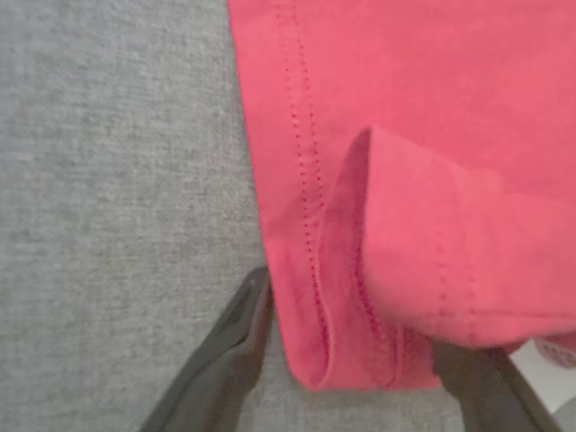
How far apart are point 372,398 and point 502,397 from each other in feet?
0.15

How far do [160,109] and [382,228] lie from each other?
60 millimetres

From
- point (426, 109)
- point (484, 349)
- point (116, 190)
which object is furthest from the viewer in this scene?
point (426, 109)

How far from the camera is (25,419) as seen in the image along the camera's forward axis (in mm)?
80

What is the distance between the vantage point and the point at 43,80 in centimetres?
8.9

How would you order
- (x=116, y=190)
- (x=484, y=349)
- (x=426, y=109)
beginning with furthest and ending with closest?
(x=426, y=109) → (x=116, y=190) → (x=484, y=349)

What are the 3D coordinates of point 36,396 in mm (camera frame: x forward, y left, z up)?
(81, 51, -37)

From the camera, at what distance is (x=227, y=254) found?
0.307 feet

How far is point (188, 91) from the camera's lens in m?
0.10

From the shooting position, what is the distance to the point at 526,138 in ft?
0.39

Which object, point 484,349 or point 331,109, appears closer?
point 484,349

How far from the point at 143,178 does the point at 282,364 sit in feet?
0.18

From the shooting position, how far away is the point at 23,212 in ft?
0.28

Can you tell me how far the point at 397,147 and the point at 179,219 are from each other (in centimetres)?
5.1

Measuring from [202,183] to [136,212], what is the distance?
1.6 centimetres

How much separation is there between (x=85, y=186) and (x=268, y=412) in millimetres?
66

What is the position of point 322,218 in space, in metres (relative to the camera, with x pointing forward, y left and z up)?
(0.096, -0.009, -0.001)

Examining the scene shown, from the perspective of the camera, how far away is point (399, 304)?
0.06 metres

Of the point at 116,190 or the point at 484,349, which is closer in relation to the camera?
the point at 484,349

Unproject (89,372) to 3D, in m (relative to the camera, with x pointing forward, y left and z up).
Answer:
(0.084, 0.041, -0.033)

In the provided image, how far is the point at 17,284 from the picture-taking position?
0.08 m

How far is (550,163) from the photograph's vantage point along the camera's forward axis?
0.389 ft

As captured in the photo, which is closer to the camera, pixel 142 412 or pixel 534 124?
pixel 142 412
